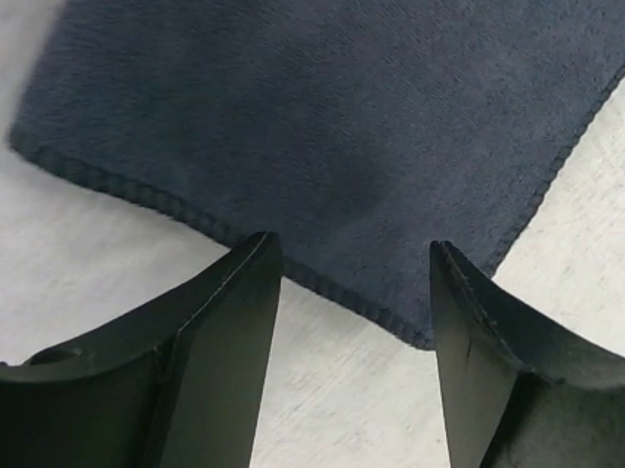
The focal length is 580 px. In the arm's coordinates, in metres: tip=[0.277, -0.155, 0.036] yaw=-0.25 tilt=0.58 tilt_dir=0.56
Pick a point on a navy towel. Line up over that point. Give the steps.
Navy towel: at (343, 37)
Spot straight below the gripper: (328, 216)
Gap right in the picture ≈ 0.006 m
Gap up in the picture ≈ 0.050 m
Picture right, in the arm's axes = (cos(yaw), sin(yaw)) = (cos(-0.25), sin(-0.25)) = (0.969, -0.247)
Picture up, in the arm's axes = (-sin(yaw), cos(yaw)) = (0.247, 0.969)
Move = gap right × picture right + gap up × picture up = 0.006 × (0.969, -0.247) + 0.050 × (0.247, 0.969) = (0.018, 0.047) m
Goal = tip + move = (0.277, -0.155) + (0.018, 0.047) = (0.295, -0.108) m
Distance to move = √(0.018² + 0.047²) = 0.050 m
Already lined up (within 0.02 m)? 0.050 ≥ 0.02, so no
